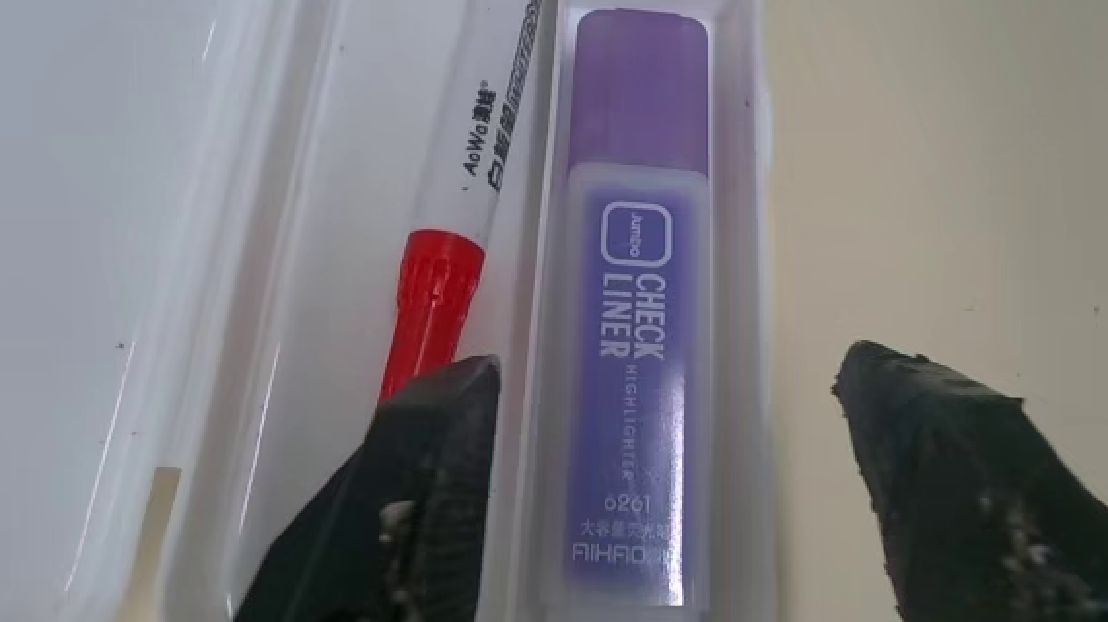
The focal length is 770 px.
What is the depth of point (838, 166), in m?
0.16
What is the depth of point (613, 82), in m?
0.14
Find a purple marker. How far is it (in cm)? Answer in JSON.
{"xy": [626, 591], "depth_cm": 11.8}
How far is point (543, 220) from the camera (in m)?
0.14
